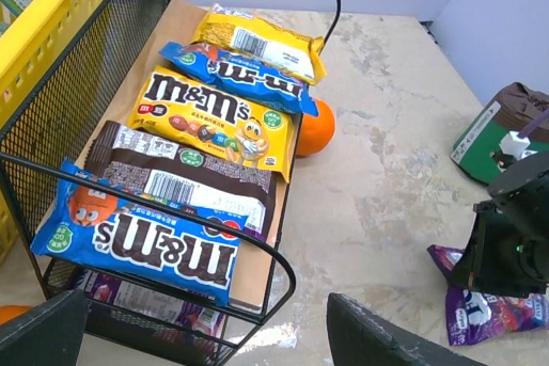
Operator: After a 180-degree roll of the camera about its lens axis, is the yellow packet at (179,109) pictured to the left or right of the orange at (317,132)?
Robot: Right.
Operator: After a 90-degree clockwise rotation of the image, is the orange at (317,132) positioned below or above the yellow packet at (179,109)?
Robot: Below.
